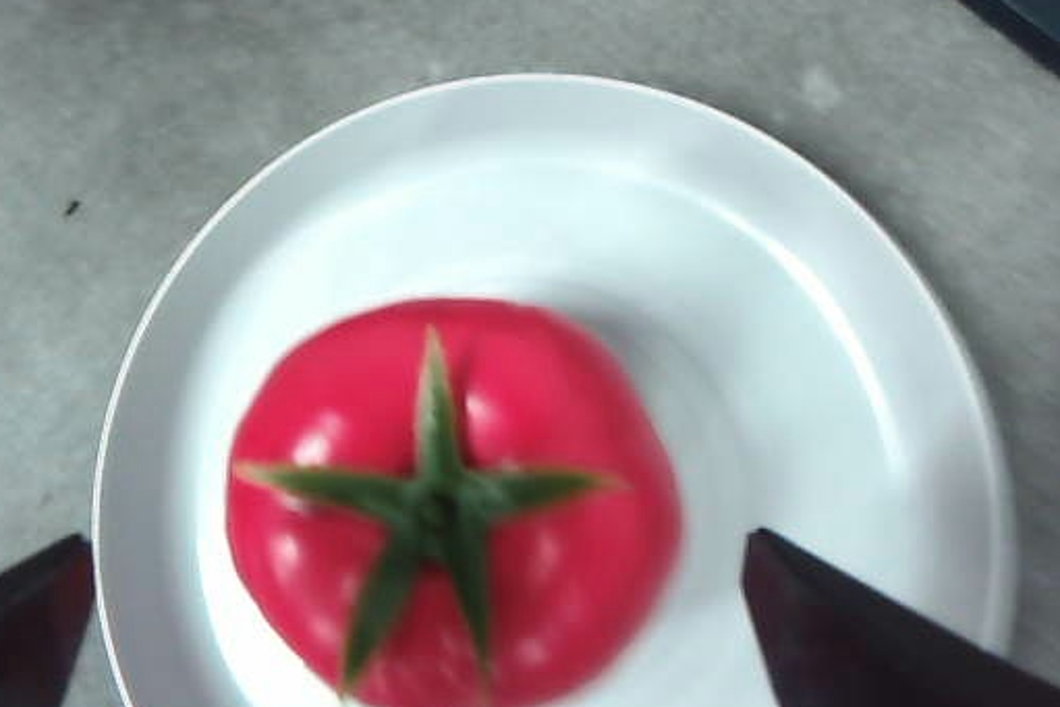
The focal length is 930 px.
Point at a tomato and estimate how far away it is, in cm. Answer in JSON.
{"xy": [455, 500], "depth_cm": 14.6}
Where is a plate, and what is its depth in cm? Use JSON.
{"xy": [805, 380], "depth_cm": 19.5}
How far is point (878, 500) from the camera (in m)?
0.188
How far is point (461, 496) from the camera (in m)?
0.146
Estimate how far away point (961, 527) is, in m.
0.178
